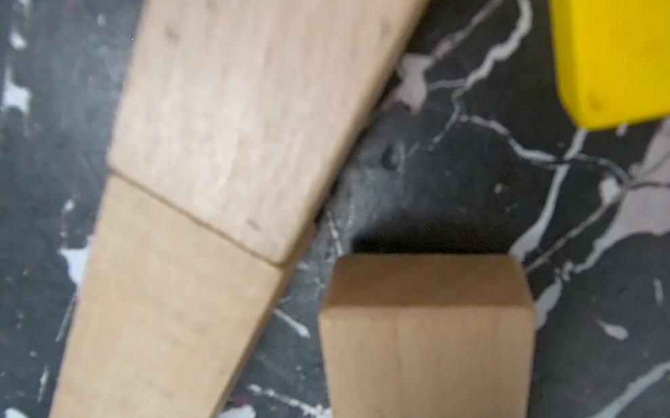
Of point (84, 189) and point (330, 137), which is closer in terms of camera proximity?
point (330, 137)

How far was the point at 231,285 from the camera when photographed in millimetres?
68

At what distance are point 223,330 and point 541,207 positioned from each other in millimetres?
50

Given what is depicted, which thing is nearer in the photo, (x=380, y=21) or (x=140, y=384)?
(x=380, y=21)

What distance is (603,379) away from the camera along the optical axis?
2.77 inches

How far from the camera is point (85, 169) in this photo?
8.4cm

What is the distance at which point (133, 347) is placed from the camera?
7.8 centimetres

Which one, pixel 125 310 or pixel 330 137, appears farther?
pixel 125 310

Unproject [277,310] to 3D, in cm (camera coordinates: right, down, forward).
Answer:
(-0.9, 1.7, 8.5)

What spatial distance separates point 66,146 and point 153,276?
0.087 ft

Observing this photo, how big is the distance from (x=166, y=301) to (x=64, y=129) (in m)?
0.030

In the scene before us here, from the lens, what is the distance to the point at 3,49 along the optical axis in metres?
0.078

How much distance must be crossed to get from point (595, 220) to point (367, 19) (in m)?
0.041

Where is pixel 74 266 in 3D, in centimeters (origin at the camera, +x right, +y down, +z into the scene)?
(-4.5, 1.0, 9.3)

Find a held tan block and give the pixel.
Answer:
[429,382]

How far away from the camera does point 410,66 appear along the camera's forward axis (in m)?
0.061

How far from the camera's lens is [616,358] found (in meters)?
0.068

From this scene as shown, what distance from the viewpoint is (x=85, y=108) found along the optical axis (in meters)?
0.079
